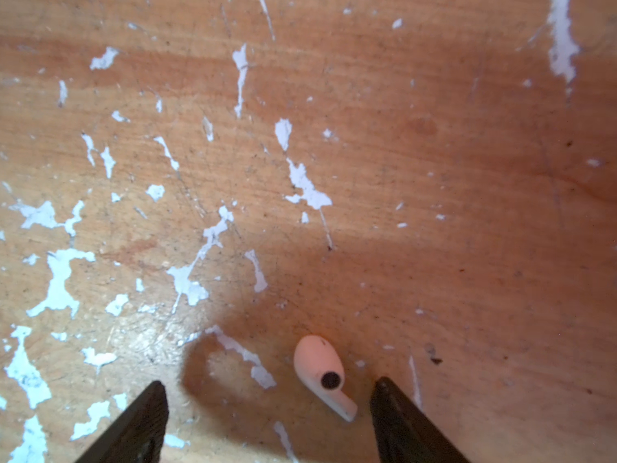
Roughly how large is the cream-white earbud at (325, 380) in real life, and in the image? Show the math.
Physical size ~ 3.2 cm
Edge pixels: (302, 338), (348, 421)
Size in the image = sqrt((348 - 302)**2 + (421 - 338)**2) = 95 px
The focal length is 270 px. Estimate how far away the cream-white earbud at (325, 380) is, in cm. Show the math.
Distance = focal length * physical size / size in the image = 270 * 3.2 / 95 = 9.1 cm
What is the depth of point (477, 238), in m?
0.092
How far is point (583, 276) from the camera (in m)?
0.089
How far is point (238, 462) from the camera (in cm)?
10.5
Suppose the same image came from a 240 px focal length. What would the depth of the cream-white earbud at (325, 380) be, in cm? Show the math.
Distance = focal length * physical size / size in the image = 240 * 3.2 / 95 = 8.1 cm
